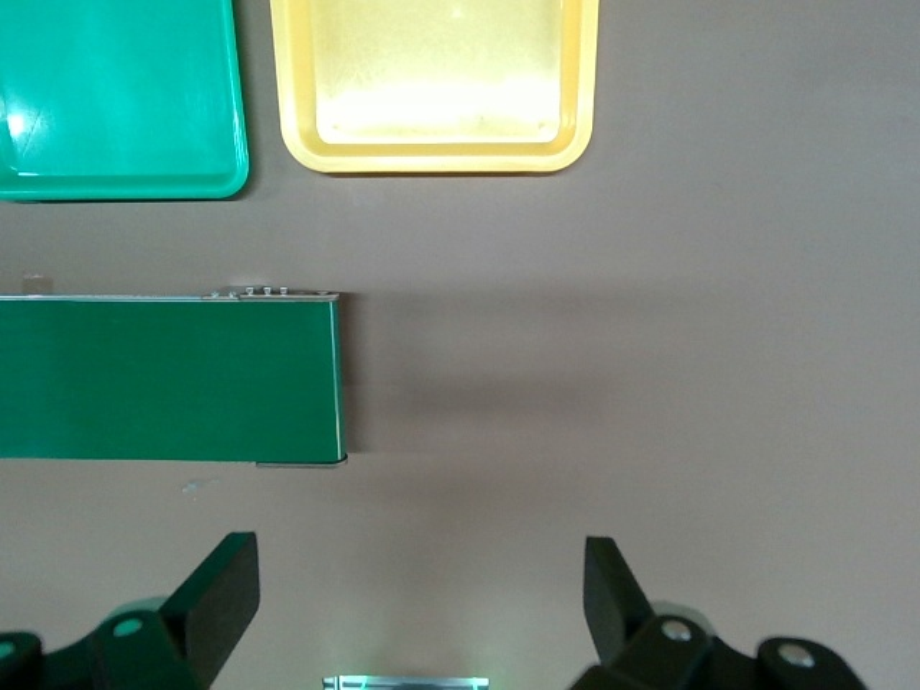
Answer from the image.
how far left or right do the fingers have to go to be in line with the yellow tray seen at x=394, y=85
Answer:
My estimate is 46 millimetres to the left.
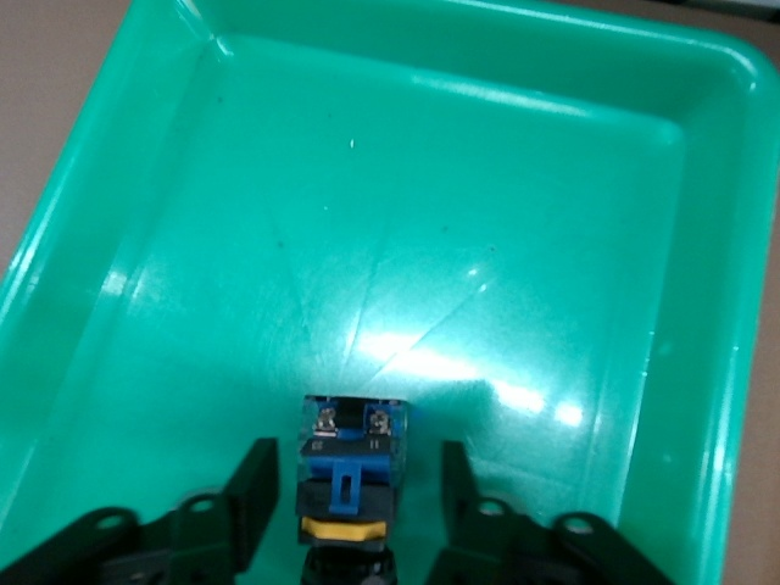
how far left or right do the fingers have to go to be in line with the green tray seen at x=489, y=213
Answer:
My estimate is 49 millimetres to the right.
